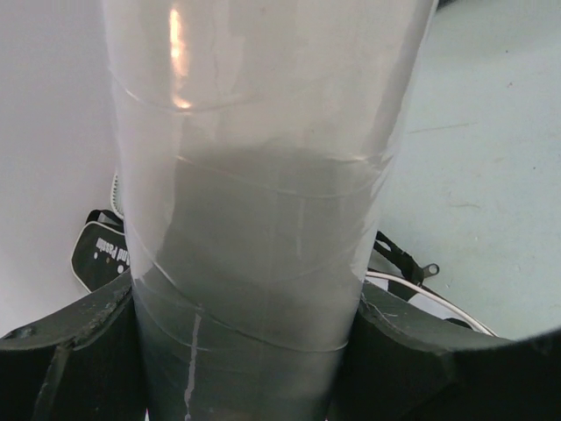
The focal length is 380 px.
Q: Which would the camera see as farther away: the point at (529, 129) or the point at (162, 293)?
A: the point at (529, 129)
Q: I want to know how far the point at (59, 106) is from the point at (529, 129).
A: roughly 69.1 cm
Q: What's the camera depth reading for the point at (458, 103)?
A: roughly 33.8 cm
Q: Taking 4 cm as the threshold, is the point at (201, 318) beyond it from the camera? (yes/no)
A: yes
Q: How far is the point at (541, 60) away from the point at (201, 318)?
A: roughly 35.2 cm
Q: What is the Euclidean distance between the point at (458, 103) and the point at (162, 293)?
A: roughly 33.7 cm
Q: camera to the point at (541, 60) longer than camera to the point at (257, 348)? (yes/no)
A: yes
